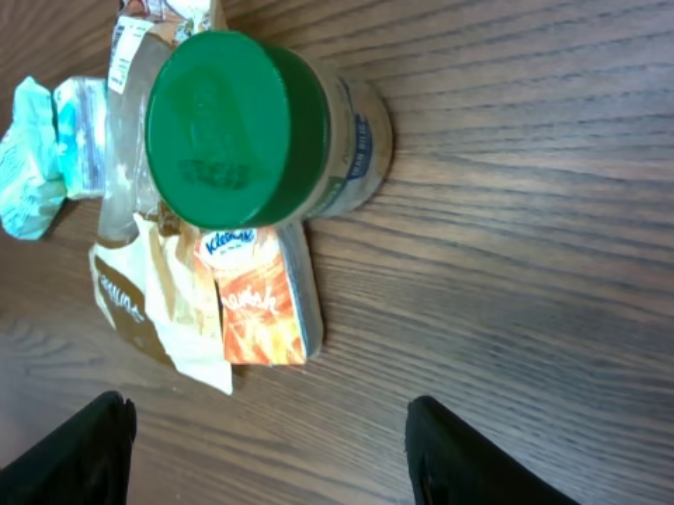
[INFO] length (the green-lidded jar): 97 mm
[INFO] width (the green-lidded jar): 56 mm
